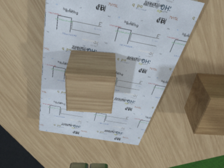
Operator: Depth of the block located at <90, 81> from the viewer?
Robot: 0.199 meters
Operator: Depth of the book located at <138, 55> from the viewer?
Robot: 0.234 meters
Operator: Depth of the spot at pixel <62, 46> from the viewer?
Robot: 0.227 meters
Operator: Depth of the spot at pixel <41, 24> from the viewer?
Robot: 0.242 meters
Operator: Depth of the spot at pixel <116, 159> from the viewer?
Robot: 0.386 meters
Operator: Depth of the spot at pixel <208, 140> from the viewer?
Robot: 0.357 meters
